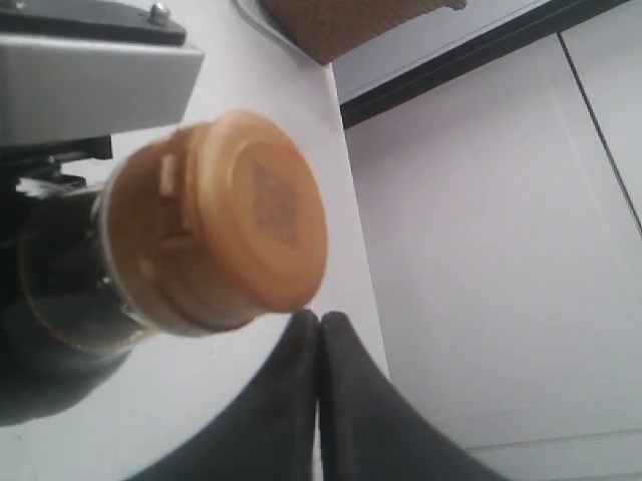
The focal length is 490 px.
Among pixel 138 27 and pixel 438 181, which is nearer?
pixel 138 27

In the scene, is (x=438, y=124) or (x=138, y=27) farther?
(x=438, y=124)

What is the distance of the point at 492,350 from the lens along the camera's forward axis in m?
1.071

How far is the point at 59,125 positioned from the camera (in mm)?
115

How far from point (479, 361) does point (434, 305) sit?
0.158 m

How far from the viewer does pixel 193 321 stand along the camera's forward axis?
9.0 cm

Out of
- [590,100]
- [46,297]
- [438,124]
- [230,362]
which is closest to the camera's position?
[46,297]

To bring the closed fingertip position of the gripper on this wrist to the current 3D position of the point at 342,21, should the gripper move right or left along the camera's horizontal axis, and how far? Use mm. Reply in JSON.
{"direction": "right", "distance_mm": 36}

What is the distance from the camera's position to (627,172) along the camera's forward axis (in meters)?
1.033

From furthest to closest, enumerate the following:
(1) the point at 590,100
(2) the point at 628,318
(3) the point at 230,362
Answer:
(1) the point at 590,100 → (2) the point at 628,318 → (3) the point at 230,362

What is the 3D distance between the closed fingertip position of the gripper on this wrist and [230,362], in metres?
0.334

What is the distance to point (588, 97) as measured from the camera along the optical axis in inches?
44.65

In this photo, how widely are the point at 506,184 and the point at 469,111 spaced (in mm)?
235

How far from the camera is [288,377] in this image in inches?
3.37

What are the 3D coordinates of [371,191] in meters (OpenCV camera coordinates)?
(0.145, -0.078, 1.371)

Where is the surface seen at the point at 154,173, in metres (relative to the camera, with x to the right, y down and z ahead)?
(-0.028, -0.008, 0.085)

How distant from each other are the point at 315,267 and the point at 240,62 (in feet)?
1.902

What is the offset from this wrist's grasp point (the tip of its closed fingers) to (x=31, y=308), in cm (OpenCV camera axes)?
(-7.0, -1.0, 0.1)

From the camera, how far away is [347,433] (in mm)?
69

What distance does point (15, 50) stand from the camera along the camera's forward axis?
0.097 meters

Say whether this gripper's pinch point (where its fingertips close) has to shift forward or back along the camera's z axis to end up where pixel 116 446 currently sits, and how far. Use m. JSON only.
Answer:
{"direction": "forward", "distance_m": 0.197}

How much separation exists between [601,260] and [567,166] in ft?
0.735

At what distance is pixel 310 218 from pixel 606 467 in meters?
1.056

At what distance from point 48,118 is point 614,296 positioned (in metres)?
1.086

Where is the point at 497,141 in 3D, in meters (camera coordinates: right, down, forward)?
(0.435, -0.192, 1.217)

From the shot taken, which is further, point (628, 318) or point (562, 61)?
point (562, 61)

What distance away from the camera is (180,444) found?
0.359 metres
